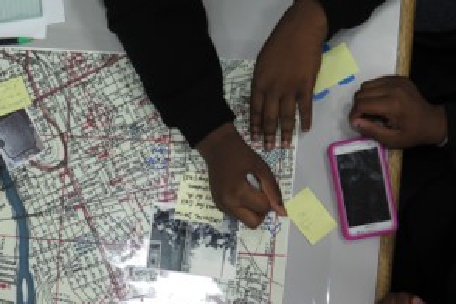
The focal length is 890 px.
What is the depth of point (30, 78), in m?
1.293
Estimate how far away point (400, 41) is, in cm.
123.7
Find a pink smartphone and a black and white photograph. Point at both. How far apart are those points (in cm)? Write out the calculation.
Pink smartphone: pixel (362, 188), depth ≈ 123.4 cm
Black and white photograph: pixel (193, 245), depth ≈ 126.2 cm
Offset across the image ≈ 24.6 cm
Depth offset = 126.2 - 123.4 = 2.8 cm
Total distance = sqrt(offset across the image^2 + depth offset^2) = sqrt(24.6^2 + 2.8^2) = 24.8 cm
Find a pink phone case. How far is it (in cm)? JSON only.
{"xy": [340, 191], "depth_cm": 123.5}
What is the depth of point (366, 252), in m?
1.243
